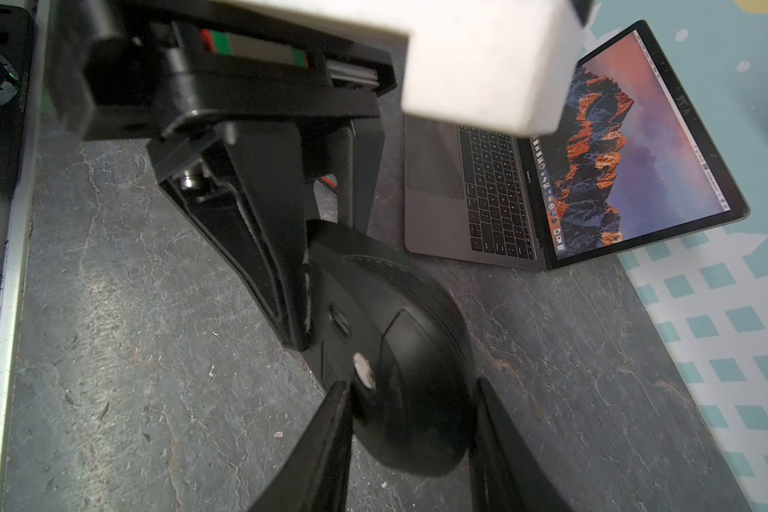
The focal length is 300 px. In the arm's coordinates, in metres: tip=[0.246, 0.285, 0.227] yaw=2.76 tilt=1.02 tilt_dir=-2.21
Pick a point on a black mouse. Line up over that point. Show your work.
Black mouse: at (419, 328)
Spot straight below the gripper: (410, 406)
Error right in the picture ≈ -0.009 m (measured parallel to the ground, though from here the point appears right of the landing spot)
Error up in the picture ≈ 0.017 m
Picture right, in the arm's axes = (cos(yaw), sin(yaw)) = (cos(2.76), sin(2.76)) = (-0.928, 0.372)
Picture up, in the arm's axes = (-sin(yaw), cos(yaw)) = (-0.372, -0.928)
Move = error right × picture right + error up × picture up = -0.009 × (-0.928, 0.372) + 0.017 × (-0.372, -0.928) = (0.002, -0.019) m
New position = tip + move = (0.246, 0.285) + (0.002, -0.019) = (0.248, 0.266) m
Length of the move = √(0.002² + (-0.019)²) = 0.019 m
Lined up to begin with (within 0.02 m)? 0.019 < 0.02, so yes
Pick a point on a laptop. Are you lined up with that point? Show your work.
Laptop: at (451, 183)
Spot straight below the gripper: (410, 406)
Error right in the picture ≈ 0.148 m
Error up in the picture ≈ 0.273 m
Picture right, in the arm's axes = (cos(yaw), sin(yaw)) = (cos(2.76), sin(2.76)) = (-0.928, 0.372)
Picture up, in the arm's axes = (-sin(yaw), cos(yaw)) = (-0.372, -0.928)
Move = error right × picture right + error up × picture up = 0.148 × (-0.928, 0.372) + 0.273 × (-0.372, -0.928) = (-0.239, -0.198) m
New position = tip + move = (0.246, 0.285) + (-0.239, -0.198) = (0.007, 0.087) m
Length of the move = √((-0.239)² + (-0.198)²) = 0.310 m
Lined up (within 0.02 m)? 0.310 ≥ 0.02, so no
